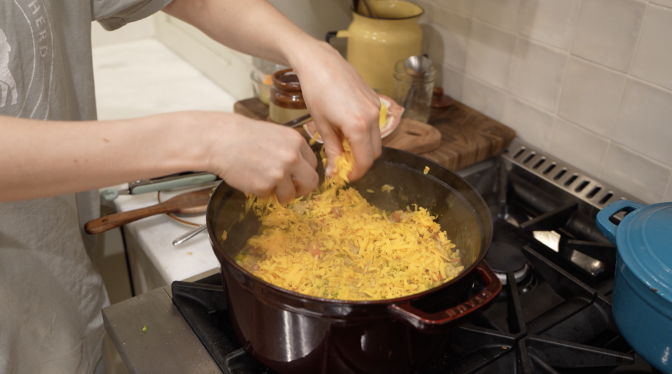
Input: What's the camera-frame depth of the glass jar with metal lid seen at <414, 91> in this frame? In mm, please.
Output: 1048
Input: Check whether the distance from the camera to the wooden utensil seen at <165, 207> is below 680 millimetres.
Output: no
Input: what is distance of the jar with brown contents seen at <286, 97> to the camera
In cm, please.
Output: 102.9
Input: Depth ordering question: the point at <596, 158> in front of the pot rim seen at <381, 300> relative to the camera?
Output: no
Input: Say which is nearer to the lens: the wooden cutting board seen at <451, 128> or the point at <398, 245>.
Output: point at <398, 245>
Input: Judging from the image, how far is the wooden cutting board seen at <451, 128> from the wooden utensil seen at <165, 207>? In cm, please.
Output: 40.9
